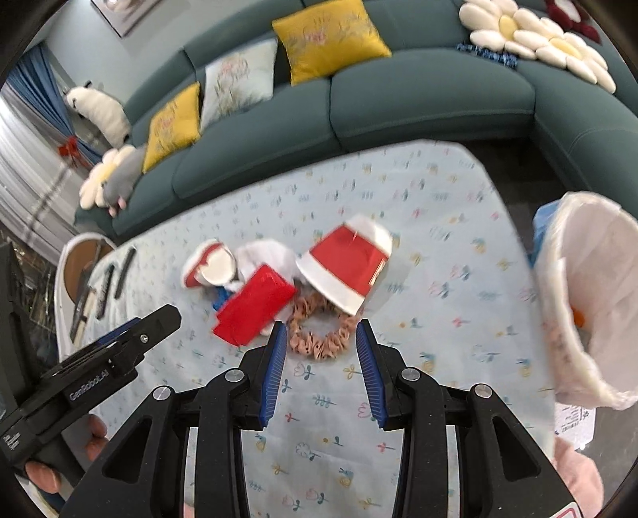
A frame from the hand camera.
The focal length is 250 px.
depth of point 358,120
I need it in metres.
0.620 meters.

depth of point 240,187
I need it in metres.
0.849 meters.

depth of point 489,242
I need it in metres.
0.224 meters.

